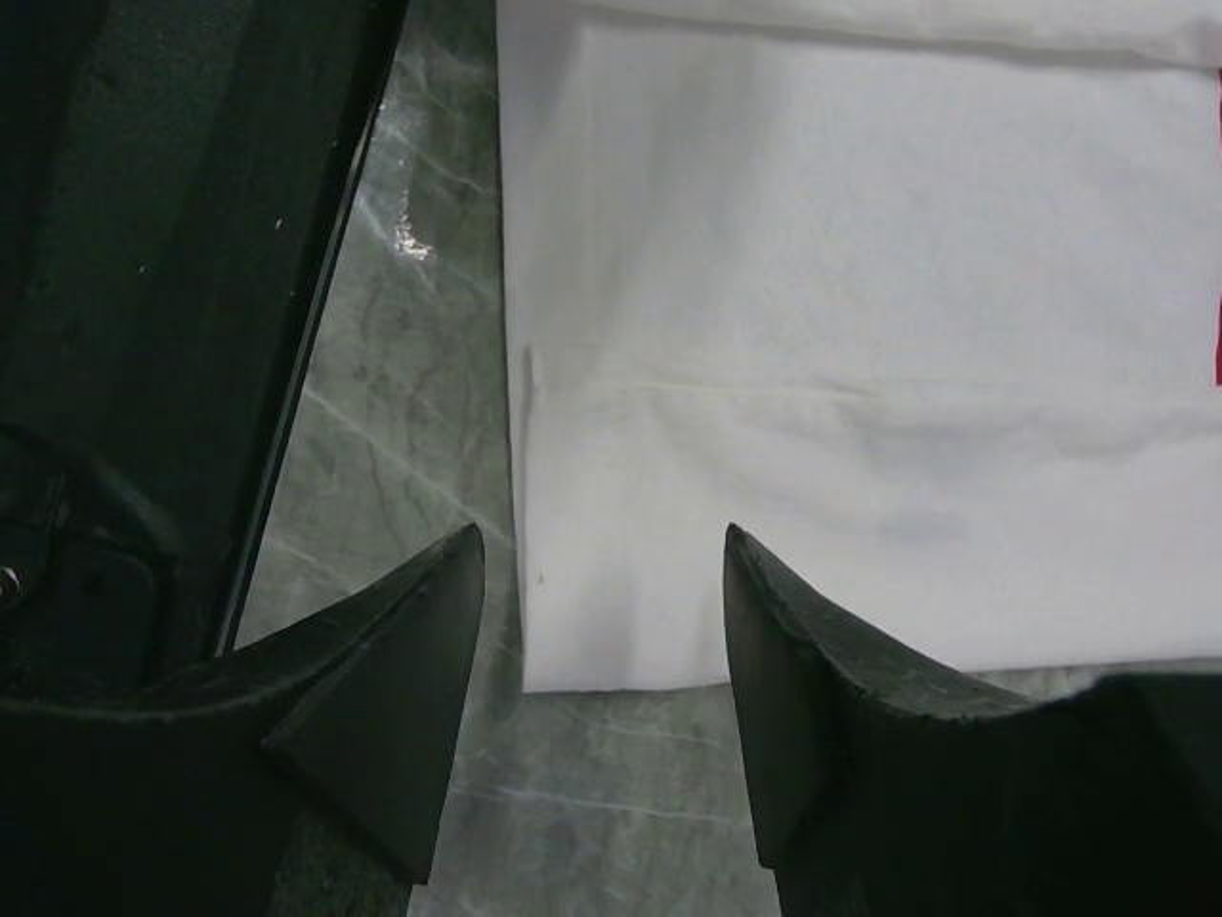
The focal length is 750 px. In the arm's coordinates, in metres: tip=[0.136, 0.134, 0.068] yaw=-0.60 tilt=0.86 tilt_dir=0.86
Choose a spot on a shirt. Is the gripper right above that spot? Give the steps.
Shirt: at (631, 612)
Going straight down, the gripper lands at: (581, 514)
Error right in the picture ~ 0.013 m
Error up in the picture ~ -0.028 m
Picture right, in the arm's axes = (cos(yaw), sin(yaw)) = (cos(-0.60), sin(-0.60)) = (0.825, -0.565)
Picture up, in the arm's axes = (-sin(yaw), cos(yaw)) = (0.565, 0.825)
Move = error right * picture right + error up * picture up = 0.013 * (0.825, -0.565) + (-0.028) * (0.565, 0.825) = (-0.005, -0.030) m
Target = tip + move = (0.136, 0.134) + (-0.005, -0.030) = (0.131, 0.104) m
Distance to move = sqrt((-0.005)**2 + (-0.030)**2) = 0.030 m
Lined up (within 0.02 m)? 0.030 >= 0.02, so no
